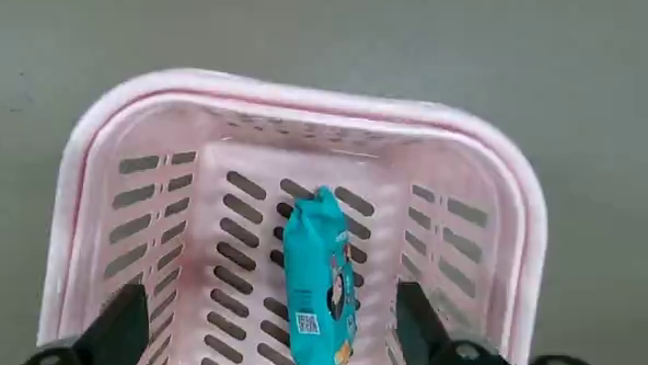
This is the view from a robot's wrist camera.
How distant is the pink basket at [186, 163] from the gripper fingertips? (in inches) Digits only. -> 5.9
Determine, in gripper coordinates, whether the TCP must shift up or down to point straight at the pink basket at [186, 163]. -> up
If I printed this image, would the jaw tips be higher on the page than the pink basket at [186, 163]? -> no
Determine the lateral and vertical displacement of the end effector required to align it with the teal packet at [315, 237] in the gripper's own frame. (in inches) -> 0.7 right, 0.9 down
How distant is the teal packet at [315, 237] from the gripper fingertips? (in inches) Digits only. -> 4.8
